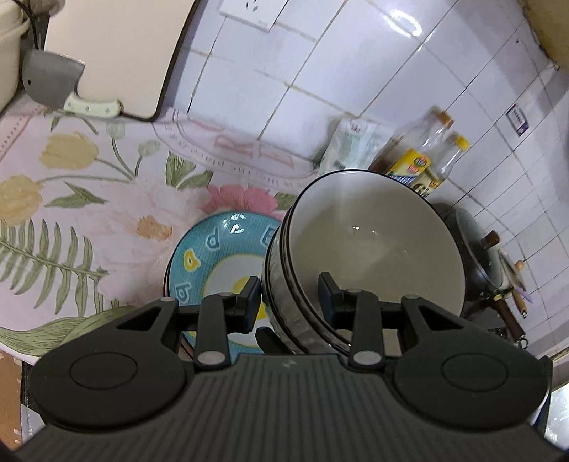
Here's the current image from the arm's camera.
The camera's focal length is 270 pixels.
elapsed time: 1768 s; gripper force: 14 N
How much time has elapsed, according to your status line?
1768 s
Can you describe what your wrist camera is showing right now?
I'm looking at a kitchen counter with a floral covering and a tiled wall behind it. My black gripper is at the bottom of the view, next to a large pale cylindrical container with a dark rim and a blue plate with a yellow centre. Bottles and dark cookware sit further back on the right.
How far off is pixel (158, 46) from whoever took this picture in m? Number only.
0.299
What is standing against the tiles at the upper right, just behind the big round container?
Bottles with yellow labels
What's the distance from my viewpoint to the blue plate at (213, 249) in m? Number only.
0.291
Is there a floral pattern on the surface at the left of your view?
Yes, there is.
